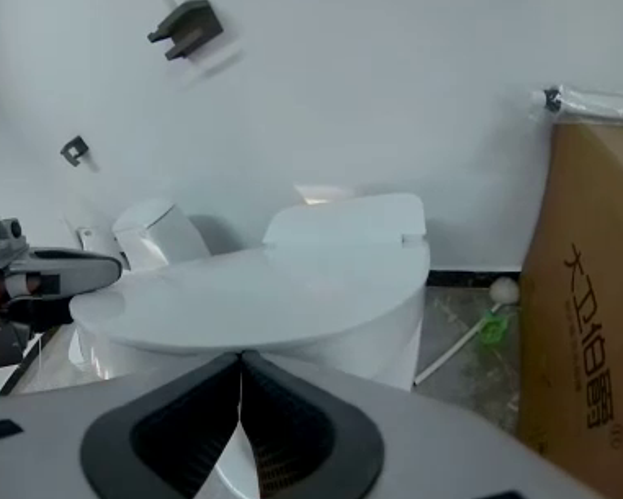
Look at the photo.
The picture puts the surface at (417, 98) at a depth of 53 centimetres.
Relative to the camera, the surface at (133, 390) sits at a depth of 6 centimetres.
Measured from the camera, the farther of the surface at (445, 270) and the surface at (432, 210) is the surface at (445, 270).
